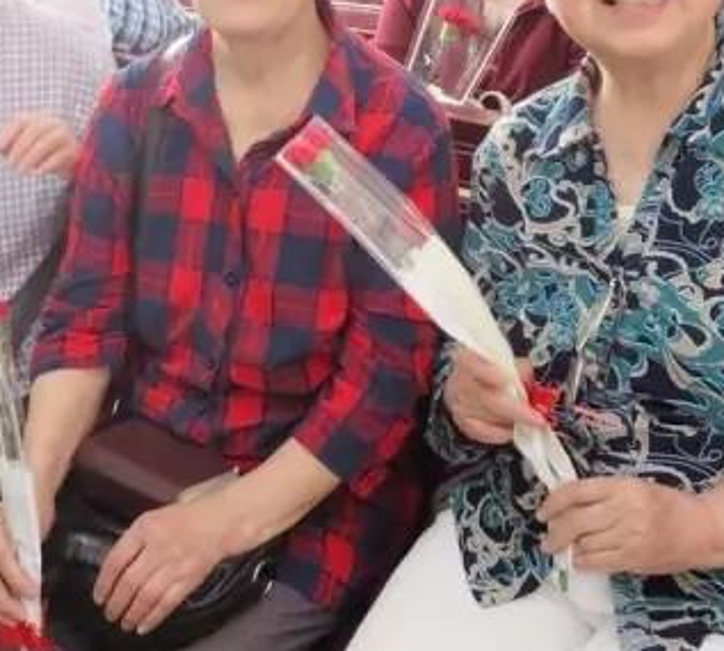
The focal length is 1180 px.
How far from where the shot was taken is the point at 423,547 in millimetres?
1065

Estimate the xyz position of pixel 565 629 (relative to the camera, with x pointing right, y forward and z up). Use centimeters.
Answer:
(16, 97, -25)

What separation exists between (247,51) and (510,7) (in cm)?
53

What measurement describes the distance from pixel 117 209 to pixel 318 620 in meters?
0.42

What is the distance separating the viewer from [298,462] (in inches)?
41.1

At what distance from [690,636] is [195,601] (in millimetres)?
398

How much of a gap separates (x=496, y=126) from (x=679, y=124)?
18cm

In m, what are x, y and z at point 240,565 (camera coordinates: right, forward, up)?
(-0.10, 1.02, -0.20)

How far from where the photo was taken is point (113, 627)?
1047mm

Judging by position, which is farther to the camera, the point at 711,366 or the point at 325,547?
the point at 325,547

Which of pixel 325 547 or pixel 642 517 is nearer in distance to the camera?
pixel 642 517

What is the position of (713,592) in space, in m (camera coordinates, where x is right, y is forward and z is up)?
(0.26, 0.90, -0.20)

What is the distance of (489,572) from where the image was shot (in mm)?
1000

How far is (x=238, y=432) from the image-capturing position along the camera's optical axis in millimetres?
1099

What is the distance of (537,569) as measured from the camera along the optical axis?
989mm

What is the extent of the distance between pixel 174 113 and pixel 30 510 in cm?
37

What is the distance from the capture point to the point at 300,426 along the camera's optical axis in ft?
3.49

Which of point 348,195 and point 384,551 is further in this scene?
point 384,551

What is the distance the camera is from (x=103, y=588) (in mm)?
1015

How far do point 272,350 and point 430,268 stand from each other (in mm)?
291

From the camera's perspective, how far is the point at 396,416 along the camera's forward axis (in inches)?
41.7
